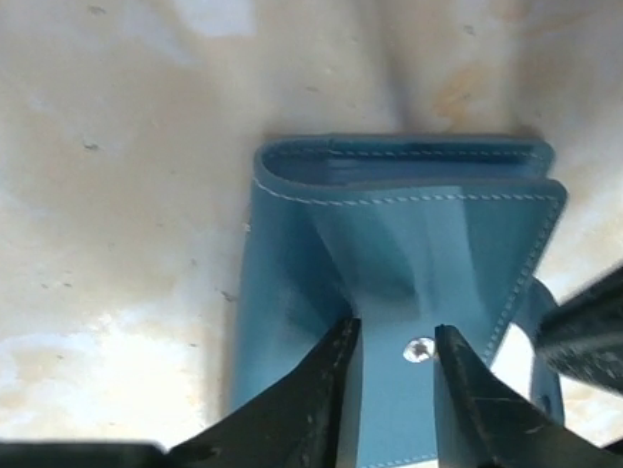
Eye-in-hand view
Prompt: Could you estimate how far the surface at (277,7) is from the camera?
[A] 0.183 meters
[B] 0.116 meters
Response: [B]

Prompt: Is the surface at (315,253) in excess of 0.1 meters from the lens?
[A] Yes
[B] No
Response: [A]

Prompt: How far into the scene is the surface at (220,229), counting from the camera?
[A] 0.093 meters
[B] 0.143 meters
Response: [B]

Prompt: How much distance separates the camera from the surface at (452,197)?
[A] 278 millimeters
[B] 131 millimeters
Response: [B]

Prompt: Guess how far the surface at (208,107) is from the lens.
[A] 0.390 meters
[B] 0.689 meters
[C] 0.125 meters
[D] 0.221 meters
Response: [C]

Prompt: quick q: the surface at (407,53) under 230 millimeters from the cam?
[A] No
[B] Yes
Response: [B]

